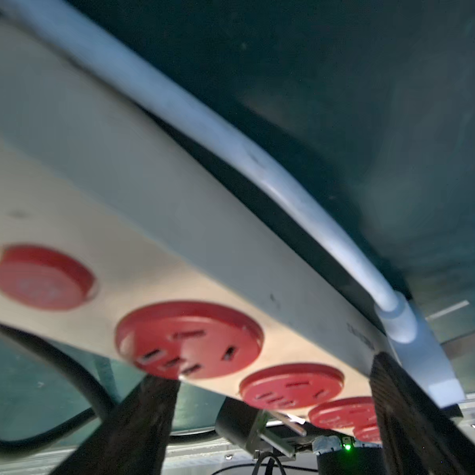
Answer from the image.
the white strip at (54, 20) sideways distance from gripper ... 3.6 cm to the left
